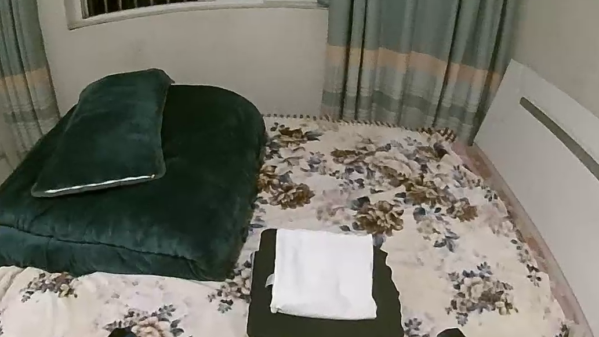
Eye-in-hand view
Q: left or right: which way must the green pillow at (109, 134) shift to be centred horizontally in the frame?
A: Right.
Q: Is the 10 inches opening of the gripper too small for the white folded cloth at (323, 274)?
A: No.
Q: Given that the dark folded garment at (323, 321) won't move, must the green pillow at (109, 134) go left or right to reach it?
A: Right.
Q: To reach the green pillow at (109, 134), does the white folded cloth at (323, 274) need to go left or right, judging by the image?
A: Left.
